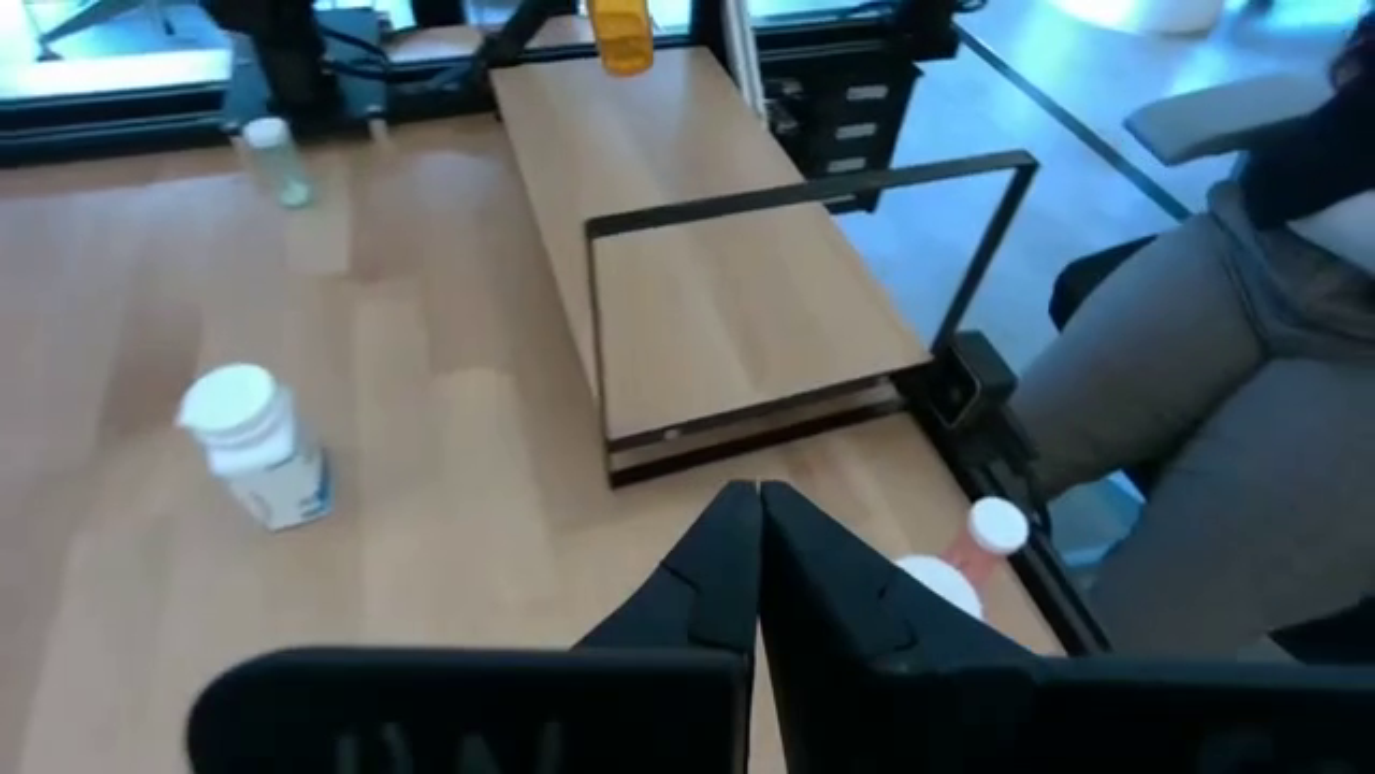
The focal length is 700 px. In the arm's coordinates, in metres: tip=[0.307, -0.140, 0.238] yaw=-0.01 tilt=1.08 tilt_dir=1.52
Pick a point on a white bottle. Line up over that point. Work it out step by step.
White bottle: pixel (265, 459)
Spot straight below the gripper: below the image
Error right in the image ≈ -0.202 m
Error up in the image ≈ 0.137 m
Image right, in the arm's axes = (cos(yaw), sin(yaw)) = (cos(-0.01), sin(-0.01)) = (1.000, -0.010)
Image up, in the arm's axes = (-sin(yaw), cos(yaw)) = (0.010, 1.000)
Move = error right × image right + error up × image up = -0.202 × (1.000, -0.010) + 0.137 × (0.010, 1.000) = (-0.201, 0.139) m
Target = tip + move = (0.307, -0.140) + (-0.201, 0.139) = (0.106, -0.001) m
Length of the move = √((-0.201)² + 0.139²) = 0.244 m
Lined up to begin with (within 0.02 m)? 0.244 ≥ 0.02, so no
